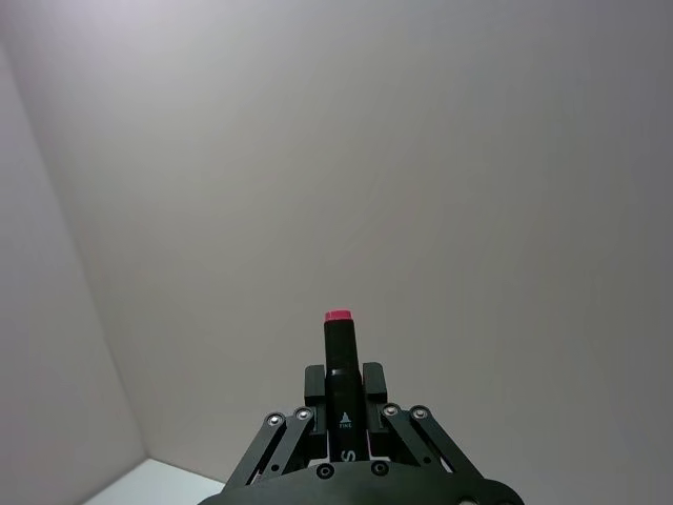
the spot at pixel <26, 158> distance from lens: 74.7 cm
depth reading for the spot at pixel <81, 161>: 68.9 cm
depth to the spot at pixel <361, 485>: 9.3 cm
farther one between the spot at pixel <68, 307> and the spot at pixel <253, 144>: the spot at pixel <68, 307>
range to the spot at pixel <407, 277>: 38.9 cm
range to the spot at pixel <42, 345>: 73.3 cm
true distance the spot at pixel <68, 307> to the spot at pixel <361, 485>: 85.0 cm
